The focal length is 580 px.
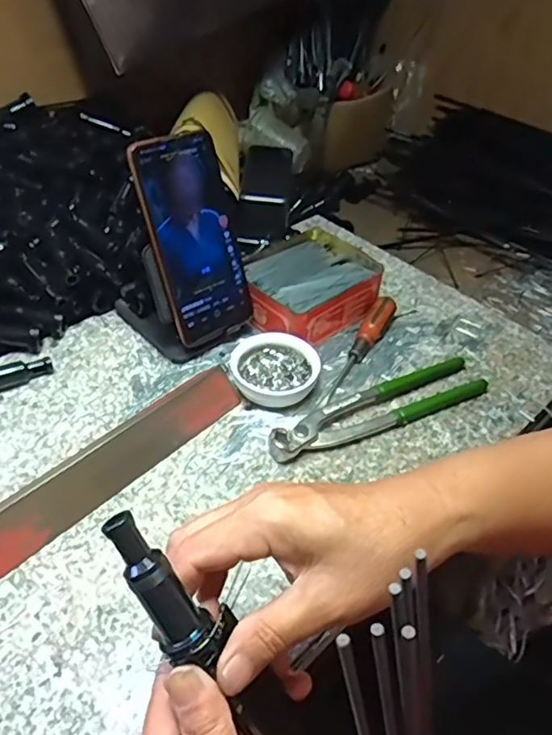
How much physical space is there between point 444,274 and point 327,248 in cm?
17.0

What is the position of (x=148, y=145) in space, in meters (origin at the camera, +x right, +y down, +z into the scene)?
(-0.099, -0.173, 0.450)

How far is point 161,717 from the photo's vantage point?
0.804 ft

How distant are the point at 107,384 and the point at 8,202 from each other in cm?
22.5

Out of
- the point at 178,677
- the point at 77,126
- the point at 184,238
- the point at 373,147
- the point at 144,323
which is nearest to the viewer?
the point at 178,677

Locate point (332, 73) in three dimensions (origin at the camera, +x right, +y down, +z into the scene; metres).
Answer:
(0.077, -0.397, 0.783)

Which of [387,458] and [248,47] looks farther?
[248,47]

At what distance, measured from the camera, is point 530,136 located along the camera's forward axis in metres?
0.793

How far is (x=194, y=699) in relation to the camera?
23.6cm

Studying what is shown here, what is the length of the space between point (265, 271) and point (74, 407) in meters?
0.215

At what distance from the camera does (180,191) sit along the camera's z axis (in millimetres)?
477

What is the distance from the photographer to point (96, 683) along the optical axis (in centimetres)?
32.6

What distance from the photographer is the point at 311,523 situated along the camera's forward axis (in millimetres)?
246

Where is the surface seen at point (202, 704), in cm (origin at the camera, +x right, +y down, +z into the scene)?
(-3.0, 13.7, 23.6)

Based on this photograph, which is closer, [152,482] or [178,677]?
[178,677]

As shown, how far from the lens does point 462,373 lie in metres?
0.531

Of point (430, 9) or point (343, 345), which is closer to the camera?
point (343, 345)

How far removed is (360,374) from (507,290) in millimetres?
268

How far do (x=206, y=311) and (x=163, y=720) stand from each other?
1.085ft

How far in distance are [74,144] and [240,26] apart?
0.309 m

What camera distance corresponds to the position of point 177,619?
244mm

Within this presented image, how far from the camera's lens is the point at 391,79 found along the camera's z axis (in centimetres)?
88.4

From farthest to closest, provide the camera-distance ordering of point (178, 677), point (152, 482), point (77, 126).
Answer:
point (77, 126) → point (152, 482) → point (178, 677)
